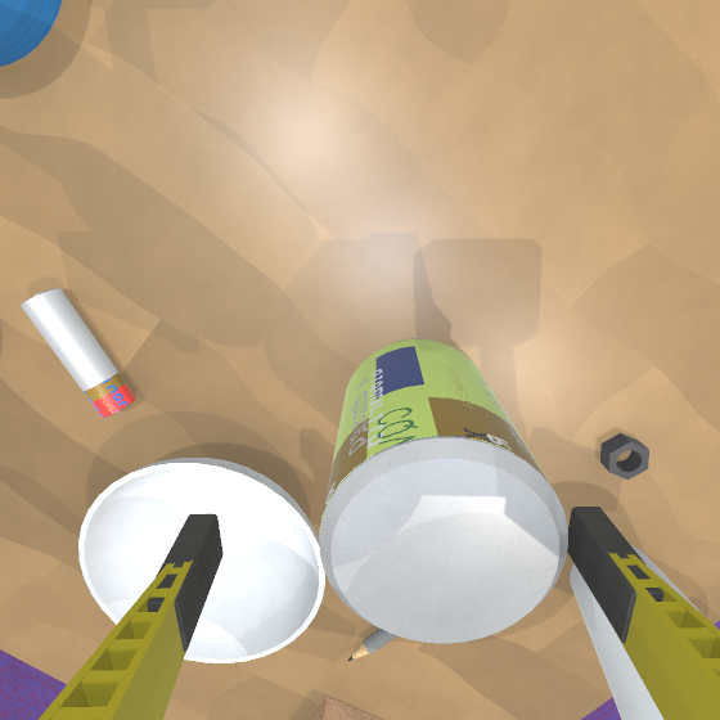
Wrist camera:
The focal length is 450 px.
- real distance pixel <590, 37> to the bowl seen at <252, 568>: 31.2 cm
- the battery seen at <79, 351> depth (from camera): 21.6 cm
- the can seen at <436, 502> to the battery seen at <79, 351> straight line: 18.6 cm
